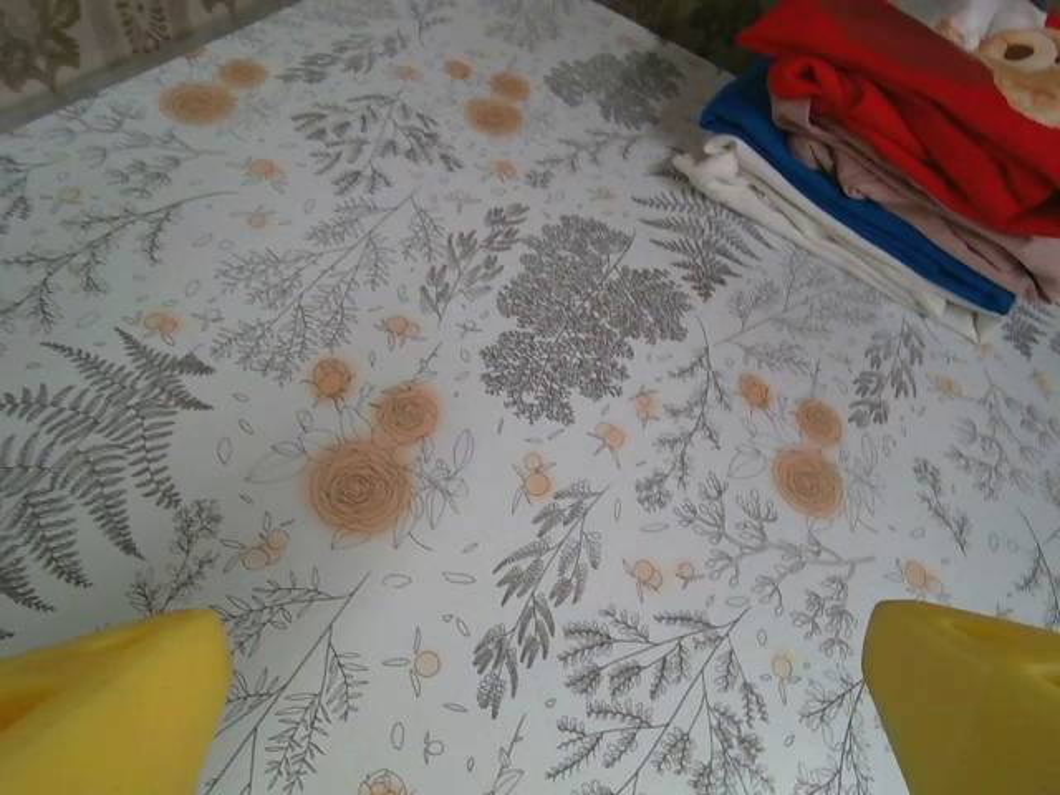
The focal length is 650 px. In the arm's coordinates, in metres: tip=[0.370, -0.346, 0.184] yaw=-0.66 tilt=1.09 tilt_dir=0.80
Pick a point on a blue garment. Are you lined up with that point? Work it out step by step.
Blue garment: pixel (845, 204)
Going straight down, the gripper lands at: (448, 766)
Offset right in the picture ≈ 0.223 m
Offset up in the picture ≈ 0.310 m
Picture right, in the arm's axes = (cos(yaw), sin(yaw)) = (cos(-0.66), sin(-0.66)) = (0.790, -0.613)
Picture up, in the arm's axes = (-sin(yaw), cos(yaw)) = (0.613, 0.790)
Move = offset right * picture right + offset up * picture up = 0.223 * (0.790, -0.613) + 0.310 * (0.613, 0.790) = (0.366, 0.108) m
Goal = tip + move = (0.370, -0.346) + (0.366, 0.108) = (0.736, -0.238) m
Length of the move = sqrt(0.366^2 + 0.108^2) = 0.382 m
Lined up (within 0.02 m)? 0.382 >= 0.02, so no
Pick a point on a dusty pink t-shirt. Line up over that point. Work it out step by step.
Dusty pink t-shirt: pixel (936, 214)
Going straight down, the gripper lands at: (448, 766)
Offset right in the picture ≈ 0.265 m
Offset up in the picture ≈ 0.288 m
Picture right, in the arm's axes = (cos(yaw), sin(yaw)) = (cos(-0.66), sin(-0.66)) = (0.790, -0.613)
Picture up, in the arm's axes = (-sin(yaw), cos(yaw)) = (0.613, 0.790)
Move = offset right * picture right + offset up * picture up = 0.265 * (0.790, -0.613) + 0.288 * (0.613, 0.790) = (0.386, 0.065) m
Goal = tip + move = (0.370, -0.346) + (0.386, 0.065) = (0.756, -0.281) m
Length of the move = sqrt(0.386^2 + 0.065^2) = 0.391 m
Lined up already (within 0.02 m)? 0.391 >= 0.02, so no
